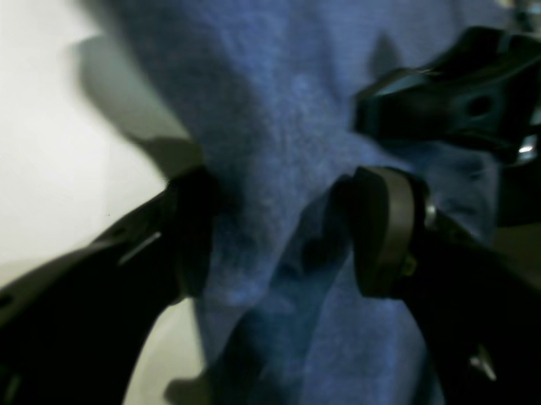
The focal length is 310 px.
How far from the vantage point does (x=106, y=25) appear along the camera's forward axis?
10.1 cm

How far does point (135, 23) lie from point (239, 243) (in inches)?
3.14

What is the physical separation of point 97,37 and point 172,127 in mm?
35

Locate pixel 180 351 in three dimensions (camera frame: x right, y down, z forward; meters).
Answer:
(-0.030, 0.051, 0.106)

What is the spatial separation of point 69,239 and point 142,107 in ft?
0.152

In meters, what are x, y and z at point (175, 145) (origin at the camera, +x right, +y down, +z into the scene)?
(-0.031, -0.019, 0.103)

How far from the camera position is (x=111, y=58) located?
102 millimetres

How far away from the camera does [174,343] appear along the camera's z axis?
10.5cm

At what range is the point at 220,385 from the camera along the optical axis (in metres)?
0.109

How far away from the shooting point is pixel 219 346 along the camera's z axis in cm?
10.8

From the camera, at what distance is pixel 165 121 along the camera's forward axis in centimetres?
10.3

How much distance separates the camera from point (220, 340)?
108mm

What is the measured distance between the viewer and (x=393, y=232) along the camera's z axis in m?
0.080

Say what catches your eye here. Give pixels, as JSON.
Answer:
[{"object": "t-shirt", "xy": [291, 113]}]
